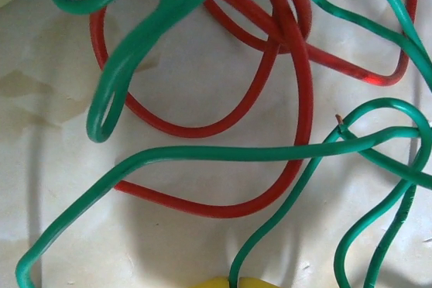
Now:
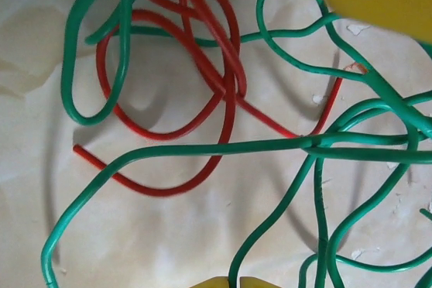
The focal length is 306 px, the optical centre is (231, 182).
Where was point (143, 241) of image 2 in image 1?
out of view
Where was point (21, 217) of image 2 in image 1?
[54, 279]
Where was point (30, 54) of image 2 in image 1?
[71, 71]
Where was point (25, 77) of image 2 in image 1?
[64, 101]
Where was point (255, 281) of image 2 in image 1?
on the gripper
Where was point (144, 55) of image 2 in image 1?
[210, 69]
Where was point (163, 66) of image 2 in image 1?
[234, 85]
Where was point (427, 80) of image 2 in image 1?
out of view
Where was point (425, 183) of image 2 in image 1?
out of view
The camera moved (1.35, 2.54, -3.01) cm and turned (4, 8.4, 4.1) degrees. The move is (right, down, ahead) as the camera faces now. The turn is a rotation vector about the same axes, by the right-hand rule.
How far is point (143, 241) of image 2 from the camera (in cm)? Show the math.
Same point in image 1: out of view, so can't triangulate
Depth ≈ 12.0 cm
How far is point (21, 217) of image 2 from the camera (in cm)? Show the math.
Same point in image 1: (54, 279)
Lens distortion: small
With the camera's turn undone = (54, 279) rotated by (-4, -8.4, -4.1) degrees = (-9, 331)
Shift in y = 331 − 217 = 114 px
Pixels from centre = 331 − 182 = 149 px
Depth = (focal length × move down − pixels from centre × move ahead) ÷ shift = (306 × 2.54 − 149 × (-3.01)) ÷ 114 = (777.24 − (-448.49)) ÷ 114 = 1225.73 ÷ 114 = 10.8 cm
